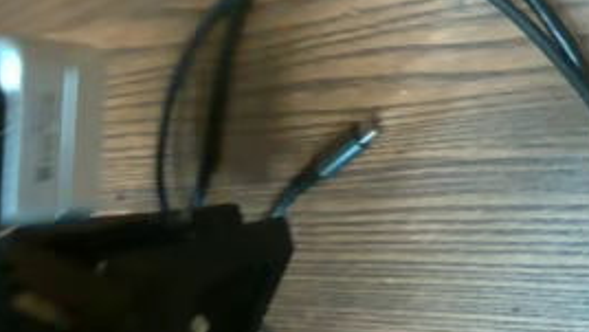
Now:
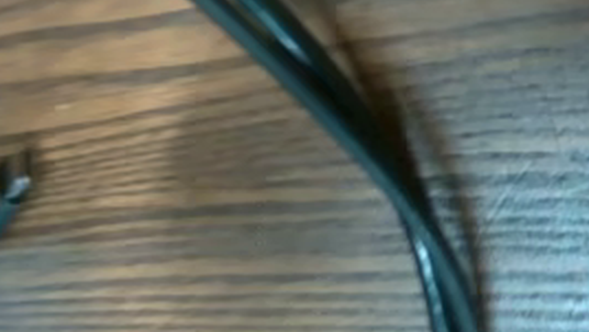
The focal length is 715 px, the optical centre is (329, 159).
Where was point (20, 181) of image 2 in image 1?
[370, 133]
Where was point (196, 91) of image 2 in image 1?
[495, 86]
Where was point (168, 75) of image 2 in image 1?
[479, 77]
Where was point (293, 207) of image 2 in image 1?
[541, 160]
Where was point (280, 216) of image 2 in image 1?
[531, 166]
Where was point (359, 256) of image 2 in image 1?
[578, 193]
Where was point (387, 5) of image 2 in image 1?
out of view
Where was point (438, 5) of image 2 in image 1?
out of view
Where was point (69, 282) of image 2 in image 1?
[370, 208]
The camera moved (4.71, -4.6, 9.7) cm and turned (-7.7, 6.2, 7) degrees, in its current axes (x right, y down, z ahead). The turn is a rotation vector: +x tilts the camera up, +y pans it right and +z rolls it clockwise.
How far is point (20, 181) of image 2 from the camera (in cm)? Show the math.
In image 1: (370, 133)
Lens distortion: small
With the camera's turn undone = (370, 133) rotated by (7.7, -6.2, -7) degrees = (283, 36)
Disparity in x = 283 - 20 = 263 px
Pixels from centre = 283 - 329 = -46 px
Depth = (focal length * move right - pixels from centre * move ahead) / disparity = (715 * 4.71 - (-46) * 9.7) / 263 = (3367.65 - (-446.2)) / 263 = 3813.85 / 263 = 14.5 cm
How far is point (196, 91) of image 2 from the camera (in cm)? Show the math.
In image 1: (495, 86)
Lens distortion: small
With the camera's turn undone = (495, 86) rotated by (7.7, -6.2, -7) degrees = (402, -26)
Disparity in x = 402 - 196 = 206 px
Pixels from centre = 402 - 329 = 73 px
Depth = (focal length * move right - pixels from centre * move ahead) / disparity = (715 * 4.71 - 73 * 9.7) / 206 = (3367.65 - 708.1) / 206 = 2659.55 / 206 = 12.9 cm
